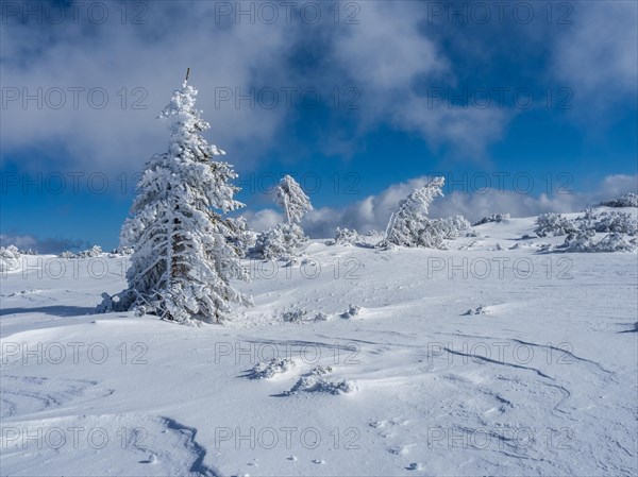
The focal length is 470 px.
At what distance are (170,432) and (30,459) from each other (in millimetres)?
1395

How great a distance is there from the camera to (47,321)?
1159 cm

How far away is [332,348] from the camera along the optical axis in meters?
8.65

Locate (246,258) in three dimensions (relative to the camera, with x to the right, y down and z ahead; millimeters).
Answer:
(-3631, 1007, 23234)

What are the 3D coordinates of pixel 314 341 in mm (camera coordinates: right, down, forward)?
(-96, 2070, 9352)

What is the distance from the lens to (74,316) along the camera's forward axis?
12523 millimetres

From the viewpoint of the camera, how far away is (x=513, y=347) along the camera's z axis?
826 centimetres

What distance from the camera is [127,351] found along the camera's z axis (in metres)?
8.67

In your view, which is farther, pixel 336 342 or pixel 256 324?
pixel 256 324

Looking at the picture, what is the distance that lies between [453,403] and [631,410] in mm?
2053

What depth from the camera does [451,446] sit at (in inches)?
190

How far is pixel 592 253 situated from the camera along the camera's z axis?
58.0 ft

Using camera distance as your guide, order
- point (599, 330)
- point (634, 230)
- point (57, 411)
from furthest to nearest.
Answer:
point (634, 230)
point (599, 330)
point (57, 411)

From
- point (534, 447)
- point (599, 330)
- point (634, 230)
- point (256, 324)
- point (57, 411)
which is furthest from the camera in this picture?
point (634, 230)

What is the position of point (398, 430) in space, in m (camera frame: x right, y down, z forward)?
(0.88, 2.14, 5.17)

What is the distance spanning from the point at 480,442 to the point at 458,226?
27.4m

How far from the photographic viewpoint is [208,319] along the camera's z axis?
1281cm

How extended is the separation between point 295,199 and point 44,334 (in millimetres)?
26151

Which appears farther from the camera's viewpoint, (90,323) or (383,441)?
(90,323)

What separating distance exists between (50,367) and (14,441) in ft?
10.0

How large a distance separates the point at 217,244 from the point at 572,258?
12726mm

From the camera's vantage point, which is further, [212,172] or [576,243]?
[576,243]

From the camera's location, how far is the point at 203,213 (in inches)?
497
